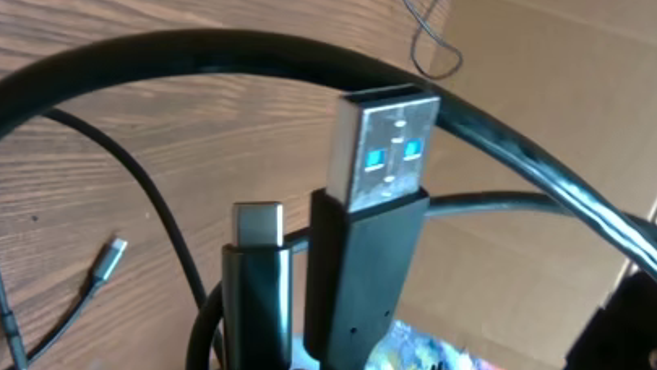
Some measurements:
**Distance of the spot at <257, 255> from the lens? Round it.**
9 cm.

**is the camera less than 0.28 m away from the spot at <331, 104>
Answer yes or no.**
No.

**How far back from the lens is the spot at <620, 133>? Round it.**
79 cm.

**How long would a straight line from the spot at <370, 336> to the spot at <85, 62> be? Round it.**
6 cm.

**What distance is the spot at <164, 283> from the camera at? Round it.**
44 cm.

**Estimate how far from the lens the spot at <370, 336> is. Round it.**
9 cm.

